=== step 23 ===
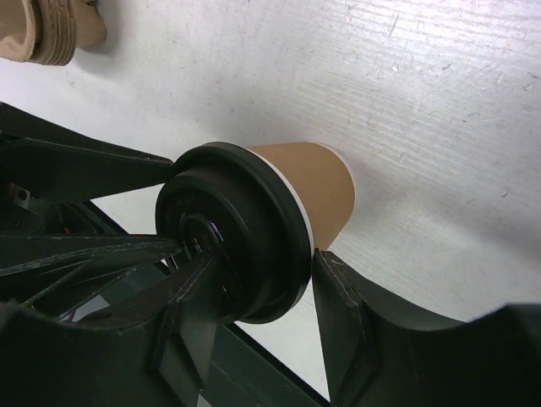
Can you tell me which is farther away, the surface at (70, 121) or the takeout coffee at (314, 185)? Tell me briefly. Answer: I think the surface at (70, 121).
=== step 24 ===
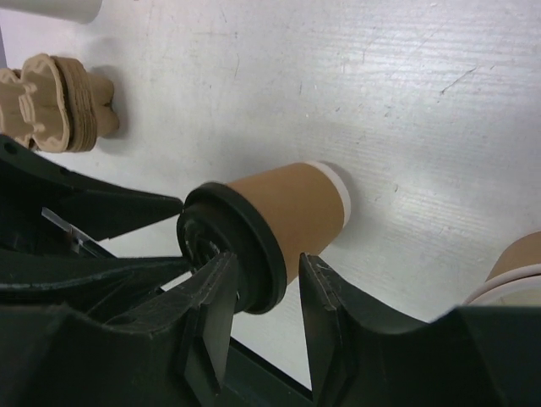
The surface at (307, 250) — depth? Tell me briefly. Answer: The camera is 20.6 cm from the surface at (307, 250).
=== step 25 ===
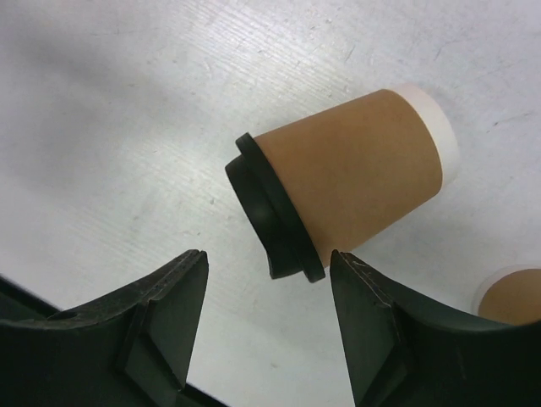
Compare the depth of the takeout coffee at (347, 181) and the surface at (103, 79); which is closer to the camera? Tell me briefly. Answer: It's the takeout coffee at (347, 181).
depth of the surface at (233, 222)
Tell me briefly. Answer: The camera is 24.0 cm from the surface at (233, 222).
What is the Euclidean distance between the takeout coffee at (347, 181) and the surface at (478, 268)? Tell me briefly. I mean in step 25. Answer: I get 14.5 cm.
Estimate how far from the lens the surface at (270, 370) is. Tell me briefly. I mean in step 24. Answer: 36.1 cm from the camera.
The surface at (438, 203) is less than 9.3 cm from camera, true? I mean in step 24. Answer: Nope.
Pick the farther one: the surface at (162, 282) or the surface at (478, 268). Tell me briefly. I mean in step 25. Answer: I think the surface at (478, 268).
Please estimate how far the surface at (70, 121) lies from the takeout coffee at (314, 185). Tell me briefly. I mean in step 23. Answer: That's roughly 36.4 cm.
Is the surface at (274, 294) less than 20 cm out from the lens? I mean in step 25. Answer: Nope.
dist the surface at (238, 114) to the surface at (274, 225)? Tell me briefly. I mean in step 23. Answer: Roughly 14.4 cm in a straight line.
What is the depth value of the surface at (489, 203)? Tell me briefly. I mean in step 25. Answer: That's 21.8 cm.
